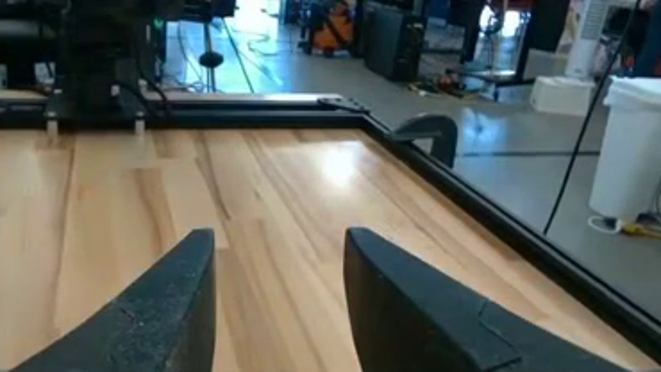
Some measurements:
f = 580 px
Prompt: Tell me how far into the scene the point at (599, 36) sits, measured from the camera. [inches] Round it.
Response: 205 in

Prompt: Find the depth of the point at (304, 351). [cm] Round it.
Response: 38 cm

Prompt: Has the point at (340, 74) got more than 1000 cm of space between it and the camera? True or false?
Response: false

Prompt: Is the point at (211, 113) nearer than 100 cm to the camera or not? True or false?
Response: true

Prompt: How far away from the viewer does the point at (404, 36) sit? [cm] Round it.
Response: 518 cm

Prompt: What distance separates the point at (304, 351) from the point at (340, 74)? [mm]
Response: 5016 mm

